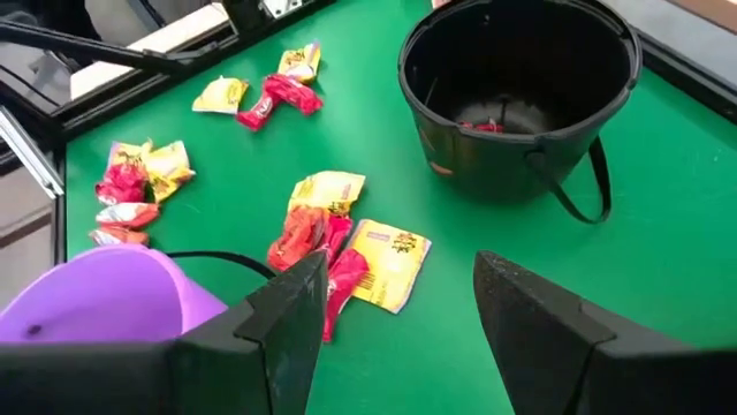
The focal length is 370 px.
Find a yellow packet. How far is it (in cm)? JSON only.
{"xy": [393, 248], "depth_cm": 36.8}
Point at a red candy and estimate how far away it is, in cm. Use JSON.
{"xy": [282, 85], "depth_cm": 49.7}
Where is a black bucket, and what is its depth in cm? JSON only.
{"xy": [523, 67], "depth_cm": 38.0}
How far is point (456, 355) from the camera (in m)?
0.316
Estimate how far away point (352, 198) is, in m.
0.401
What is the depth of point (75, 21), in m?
1.829
